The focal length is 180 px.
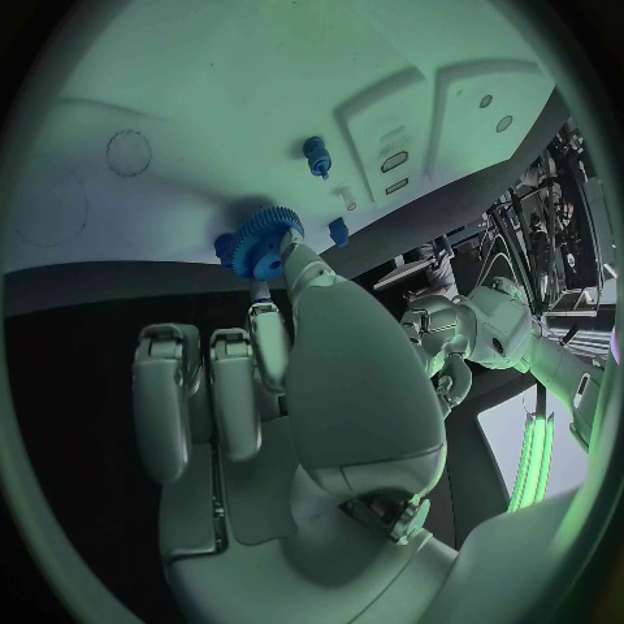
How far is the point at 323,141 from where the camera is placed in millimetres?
85

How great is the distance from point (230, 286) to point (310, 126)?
226mm

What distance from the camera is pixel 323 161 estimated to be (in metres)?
0.086

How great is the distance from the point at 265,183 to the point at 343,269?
13.96 inches

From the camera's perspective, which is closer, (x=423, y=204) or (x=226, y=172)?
(x=226, y=172)

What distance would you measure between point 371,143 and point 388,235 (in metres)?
0.244

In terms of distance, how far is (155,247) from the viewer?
0.103 metres

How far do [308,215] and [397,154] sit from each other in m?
0.091

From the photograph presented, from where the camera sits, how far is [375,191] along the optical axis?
13.9 cm

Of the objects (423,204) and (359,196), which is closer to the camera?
(359,196)

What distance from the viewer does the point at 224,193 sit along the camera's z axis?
95 millimetres

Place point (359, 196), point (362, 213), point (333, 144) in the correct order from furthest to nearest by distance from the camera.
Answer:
point (362, 213) → point (359, 196) → point (333, 144)

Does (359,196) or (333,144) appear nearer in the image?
(333,144)

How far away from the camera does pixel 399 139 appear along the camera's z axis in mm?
86

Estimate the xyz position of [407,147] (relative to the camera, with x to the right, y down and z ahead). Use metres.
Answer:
(0.072, -0.095, 0.093)

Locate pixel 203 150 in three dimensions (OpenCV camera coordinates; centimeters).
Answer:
(-5.1, -6.4, 6.4)

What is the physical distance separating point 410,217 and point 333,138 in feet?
0.728

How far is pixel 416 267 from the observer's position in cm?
119.7

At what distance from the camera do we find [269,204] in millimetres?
125

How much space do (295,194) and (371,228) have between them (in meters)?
0.162

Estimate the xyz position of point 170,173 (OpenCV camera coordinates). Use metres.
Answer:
(-0.071, -0.058, 0.064)

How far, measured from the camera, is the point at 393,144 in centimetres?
9.0

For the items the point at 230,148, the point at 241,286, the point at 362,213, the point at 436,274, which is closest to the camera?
the point at 230,148
